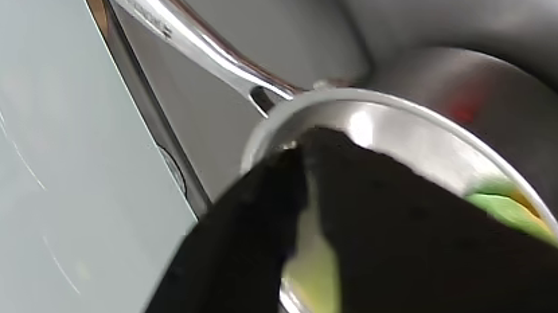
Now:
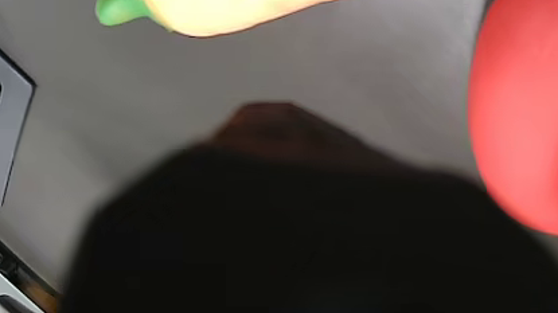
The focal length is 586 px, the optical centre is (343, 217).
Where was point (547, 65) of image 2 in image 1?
out of view
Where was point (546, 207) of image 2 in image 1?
out of view
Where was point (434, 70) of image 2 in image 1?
out of view
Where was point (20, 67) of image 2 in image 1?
out of view
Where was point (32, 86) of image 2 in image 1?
out of view
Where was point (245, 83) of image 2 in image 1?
out of view
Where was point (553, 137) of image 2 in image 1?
out of view
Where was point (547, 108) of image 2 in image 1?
out of view
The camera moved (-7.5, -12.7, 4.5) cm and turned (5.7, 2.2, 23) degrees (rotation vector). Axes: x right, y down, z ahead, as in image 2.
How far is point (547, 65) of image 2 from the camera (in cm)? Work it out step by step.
Match in image 1: out of view, so can't triangulate
Depth ~ 16.3 cm
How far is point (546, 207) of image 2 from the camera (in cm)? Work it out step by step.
Match in image 1: out of view, so can't triangulate
Depth ~ 21.0 cm
